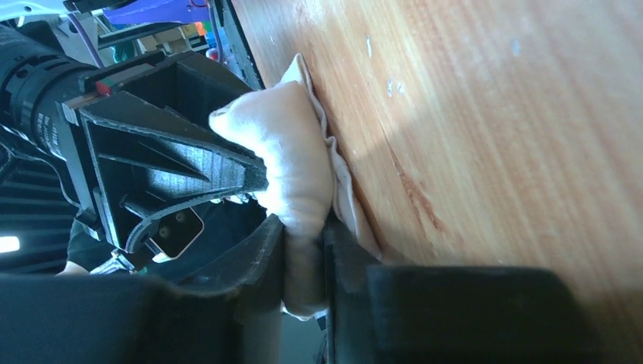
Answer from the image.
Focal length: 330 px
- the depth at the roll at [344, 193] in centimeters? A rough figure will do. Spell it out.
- thirteen centimetres
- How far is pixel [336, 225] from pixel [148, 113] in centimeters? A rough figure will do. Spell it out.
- nine centimetres
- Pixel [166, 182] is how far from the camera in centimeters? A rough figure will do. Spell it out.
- sixteen centimetres
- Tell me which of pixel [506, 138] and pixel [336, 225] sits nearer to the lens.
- pixel [506, 138]
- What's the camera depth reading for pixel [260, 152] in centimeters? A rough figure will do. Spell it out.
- thirteen centimetres
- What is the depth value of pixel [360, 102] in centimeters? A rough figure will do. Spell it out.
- nine centimetres
